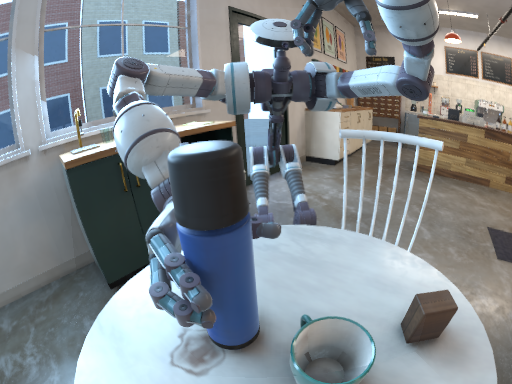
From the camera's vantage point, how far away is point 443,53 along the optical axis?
3747 mm

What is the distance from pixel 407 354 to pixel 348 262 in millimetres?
225

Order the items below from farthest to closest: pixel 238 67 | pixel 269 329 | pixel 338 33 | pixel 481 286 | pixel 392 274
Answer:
pixel 338 33, pixel 481 286, pixel 238 67, pixel 392 274, pixel 269 329

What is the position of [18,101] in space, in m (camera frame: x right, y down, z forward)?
(-1.567, -0.597, 0.906)

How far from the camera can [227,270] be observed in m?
0.22

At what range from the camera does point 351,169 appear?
3415mm

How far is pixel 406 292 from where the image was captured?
32.9 cm

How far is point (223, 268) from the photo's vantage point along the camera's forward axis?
8.44 inches

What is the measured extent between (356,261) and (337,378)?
0.25 metres

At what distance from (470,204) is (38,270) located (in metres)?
4.35

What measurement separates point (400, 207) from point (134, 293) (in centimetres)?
249.3

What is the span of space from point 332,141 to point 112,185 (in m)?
3.17

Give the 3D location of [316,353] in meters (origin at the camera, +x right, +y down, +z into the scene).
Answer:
(0.078, 0.209, 0.249)

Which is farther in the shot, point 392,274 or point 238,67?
point 238,67

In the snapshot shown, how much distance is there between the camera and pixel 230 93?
2.831 feet

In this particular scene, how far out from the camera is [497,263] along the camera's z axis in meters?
1.10

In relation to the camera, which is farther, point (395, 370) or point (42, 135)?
point (42, 135)

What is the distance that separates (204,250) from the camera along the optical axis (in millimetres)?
205

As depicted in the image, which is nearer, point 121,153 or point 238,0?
point 121,153

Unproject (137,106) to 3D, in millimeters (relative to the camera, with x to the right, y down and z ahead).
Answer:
(-257, -185, 445)

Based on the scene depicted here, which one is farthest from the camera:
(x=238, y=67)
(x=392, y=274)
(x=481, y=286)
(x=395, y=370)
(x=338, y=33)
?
(x=338, y=33)

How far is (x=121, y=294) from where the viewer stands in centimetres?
36.6

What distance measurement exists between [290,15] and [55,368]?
449.4 centimetres
